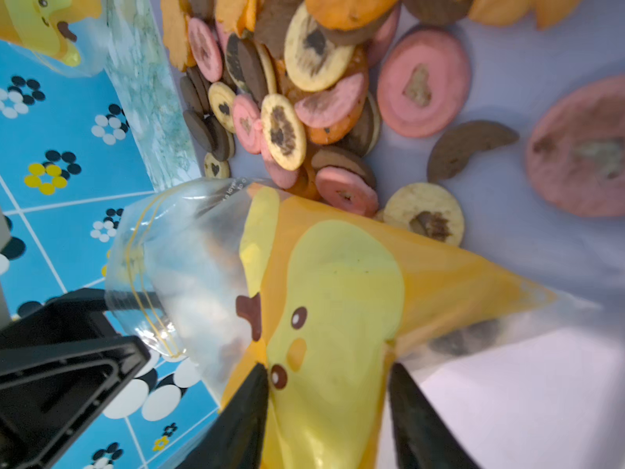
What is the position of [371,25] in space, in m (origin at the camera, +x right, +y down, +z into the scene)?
(0.019, -0.061, 0.080)

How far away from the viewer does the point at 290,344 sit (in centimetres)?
8.7

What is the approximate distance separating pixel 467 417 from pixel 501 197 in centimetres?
10.7

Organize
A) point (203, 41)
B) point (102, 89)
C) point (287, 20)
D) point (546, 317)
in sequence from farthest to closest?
point (102, 89) → point (203, 41) → point (287, 20) → point (546, 317)

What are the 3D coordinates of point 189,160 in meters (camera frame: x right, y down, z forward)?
(-0.140, -0.080, 0.305)

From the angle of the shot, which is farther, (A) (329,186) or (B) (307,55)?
(A) (329,186)

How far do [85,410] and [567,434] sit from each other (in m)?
0.219

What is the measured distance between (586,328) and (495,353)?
0.033 meters

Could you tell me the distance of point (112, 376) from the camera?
0.463 feet

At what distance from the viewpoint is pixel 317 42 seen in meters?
0.094

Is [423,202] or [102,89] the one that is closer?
[423,202]

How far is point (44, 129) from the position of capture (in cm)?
42.2

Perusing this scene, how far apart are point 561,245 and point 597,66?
1.83 inches

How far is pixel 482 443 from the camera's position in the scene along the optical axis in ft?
0.420

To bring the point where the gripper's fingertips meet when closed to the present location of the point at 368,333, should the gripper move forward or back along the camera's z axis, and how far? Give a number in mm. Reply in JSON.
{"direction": "back", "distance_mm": 20}

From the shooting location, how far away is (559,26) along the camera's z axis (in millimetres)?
64

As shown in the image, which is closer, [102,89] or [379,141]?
[379,141]

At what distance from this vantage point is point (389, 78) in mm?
90

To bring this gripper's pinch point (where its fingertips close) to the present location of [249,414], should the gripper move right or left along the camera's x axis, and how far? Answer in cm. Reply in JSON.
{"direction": "left", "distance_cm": 2.1}

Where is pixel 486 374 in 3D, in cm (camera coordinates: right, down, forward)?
(7.6, 5.7, 11.3)

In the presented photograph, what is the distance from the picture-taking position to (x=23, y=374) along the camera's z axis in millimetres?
133

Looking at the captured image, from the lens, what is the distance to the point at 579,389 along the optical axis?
0.089 meters

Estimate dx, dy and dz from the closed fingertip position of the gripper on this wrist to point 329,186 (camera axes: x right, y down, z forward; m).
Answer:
(0.004, -0.070, 0.023)

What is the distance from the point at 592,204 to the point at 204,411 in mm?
846

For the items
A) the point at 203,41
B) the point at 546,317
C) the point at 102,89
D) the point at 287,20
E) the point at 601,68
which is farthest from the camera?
the point at 102,89

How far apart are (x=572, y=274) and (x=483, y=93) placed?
60mm

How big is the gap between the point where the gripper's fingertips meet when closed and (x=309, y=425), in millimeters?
20
